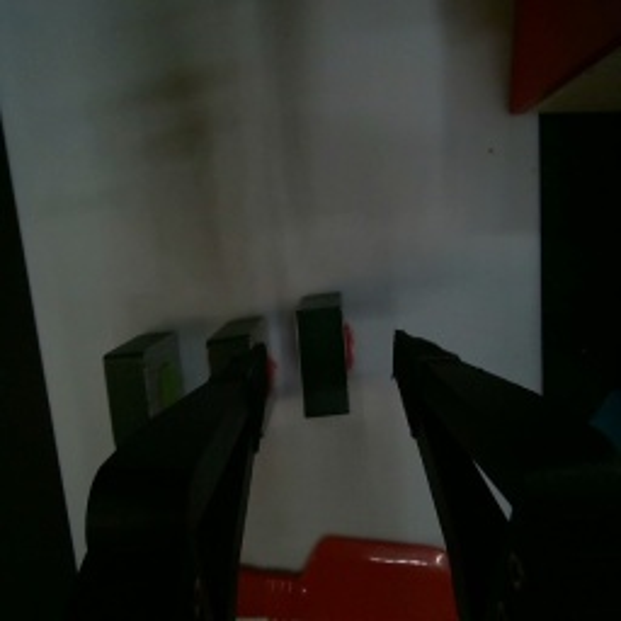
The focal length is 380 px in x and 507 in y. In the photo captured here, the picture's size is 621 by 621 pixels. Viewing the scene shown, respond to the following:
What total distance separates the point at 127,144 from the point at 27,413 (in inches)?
5.11

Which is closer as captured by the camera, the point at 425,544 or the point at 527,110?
the point at 527,110

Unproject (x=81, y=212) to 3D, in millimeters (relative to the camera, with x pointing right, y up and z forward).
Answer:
(-121, 39, 197)

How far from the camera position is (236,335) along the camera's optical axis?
166 millimetres

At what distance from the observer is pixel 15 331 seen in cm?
20.8

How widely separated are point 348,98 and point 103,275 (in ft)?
0.47

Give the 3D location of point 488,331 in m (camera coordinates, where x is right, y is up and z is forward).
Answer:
(0.089, -0.007, 0.191)

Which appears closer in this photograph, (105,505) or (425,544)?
(105,505)

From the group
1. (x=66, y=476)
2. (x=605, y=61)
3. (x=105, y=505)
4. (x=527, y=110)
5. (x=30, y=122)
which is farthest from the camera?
(x=66, y=476)

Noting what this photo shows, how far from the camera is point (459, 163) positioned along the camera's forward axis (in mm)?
182

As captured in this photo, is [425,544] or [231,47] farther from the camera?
[425,544]

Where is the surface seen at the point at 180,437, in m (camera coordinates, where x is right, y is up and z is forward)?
(-0.029, -0.021, 0.084)

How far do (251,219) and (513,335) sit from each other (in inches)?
5.50

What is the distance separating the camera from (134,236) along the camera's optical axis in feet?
0.65

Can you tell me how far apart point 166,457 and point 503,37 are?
19.3 cm

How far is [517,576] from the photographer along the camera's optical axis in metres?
0.07

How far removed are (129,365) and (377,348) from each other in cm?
11.9

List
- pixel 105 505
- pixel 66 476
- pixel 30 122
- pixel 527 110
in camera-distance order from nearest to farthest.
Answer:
1. pixel 105 505
2. pixel 527 110
3. pixel 30 122
4. pixel 66 476

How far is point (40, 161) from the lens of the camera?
195 mm

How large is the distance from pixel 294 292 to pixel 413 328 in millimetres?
62

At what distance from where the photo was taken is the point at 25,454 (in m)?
0.22

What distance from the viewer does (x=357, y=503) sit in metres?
0.21

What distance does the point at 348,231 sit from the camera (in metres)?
0.19
